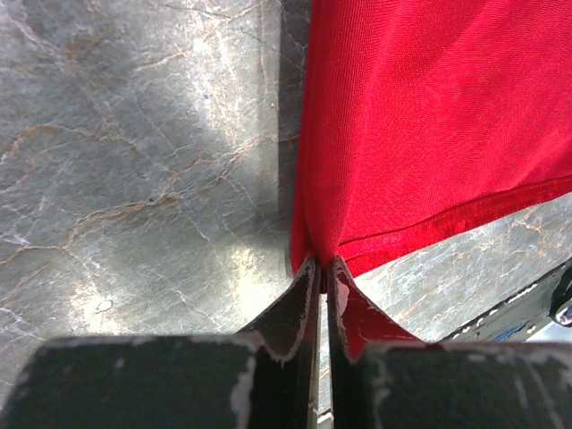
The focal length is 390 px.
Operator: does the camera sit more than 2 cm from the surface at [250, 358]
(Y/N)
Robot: Y
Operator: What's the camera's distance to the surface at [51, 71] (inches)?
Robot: 3.4 in
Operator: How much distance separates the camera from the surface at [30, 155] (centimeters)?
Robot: 9.4 cm
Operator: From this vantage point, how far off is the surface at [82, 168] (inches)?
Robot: 4.0 in
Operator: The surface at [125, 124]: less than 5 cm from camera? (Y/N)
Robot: N
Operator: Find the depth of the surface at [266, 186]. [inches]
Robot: 5.1 in
